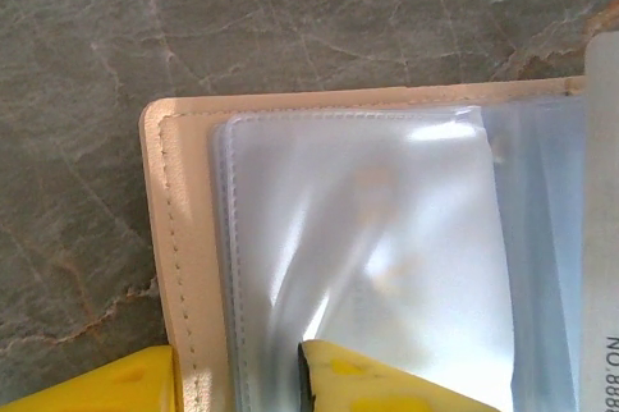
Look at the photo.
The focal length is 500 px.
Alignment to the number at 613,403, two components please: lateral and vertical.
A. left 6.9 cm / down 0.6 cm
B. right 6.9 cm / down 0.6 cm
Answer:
B. right 6.9 cm / down 0.6 cm
